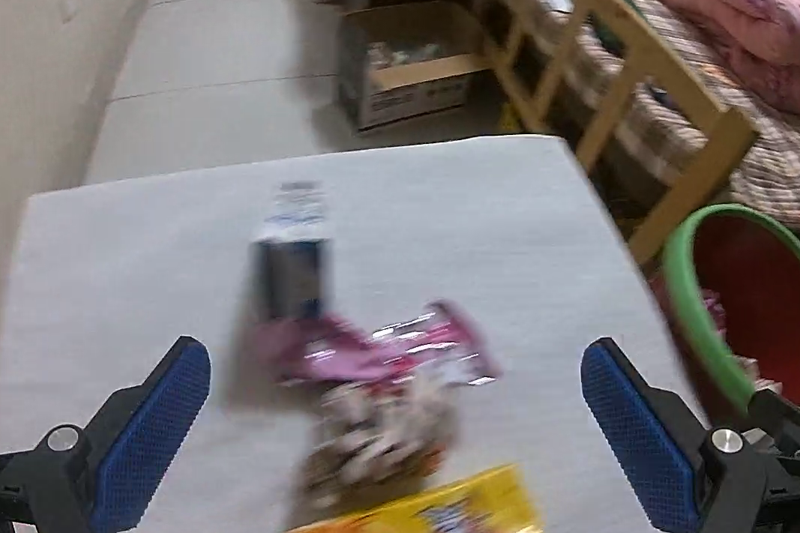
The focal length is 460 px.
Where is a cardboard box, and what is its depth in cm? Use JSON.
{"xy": [381, 94], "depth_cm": 99.6}
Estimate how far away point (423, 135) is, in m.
1.113
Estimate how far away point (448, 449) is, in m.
0.270
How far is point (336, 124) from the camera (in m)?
1.113
